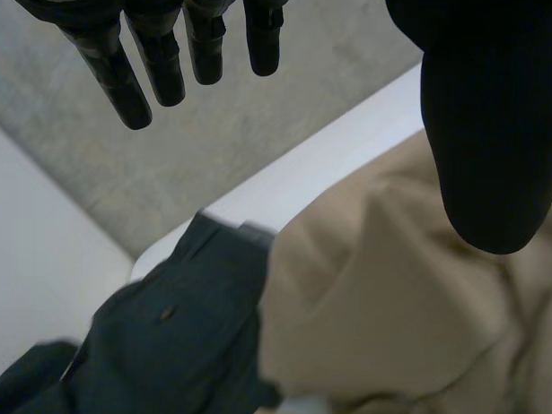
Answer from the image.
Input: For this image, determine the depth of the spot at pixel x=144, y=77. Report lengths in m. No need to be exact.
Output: 0.62 meters
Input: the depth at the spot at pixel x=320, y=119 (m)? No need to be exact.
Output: 0.72 meters
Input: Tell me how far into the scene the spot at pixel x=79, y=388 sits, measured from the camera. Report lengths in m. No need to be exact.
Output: 0.28 meters
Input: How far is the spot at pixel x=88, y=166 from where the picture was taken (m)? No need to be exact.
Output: 0.66 meters
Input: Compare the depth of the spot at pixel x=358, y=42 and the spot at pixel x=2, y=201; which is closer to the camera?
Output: The spot at pixel x=2, y=201
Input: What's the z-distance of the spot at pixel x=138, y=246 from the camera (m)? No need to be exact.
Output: 0.74 meters
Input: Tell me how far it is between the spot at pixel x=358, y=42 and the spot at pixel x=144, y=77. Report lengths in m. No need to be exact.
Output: 0.41 meters
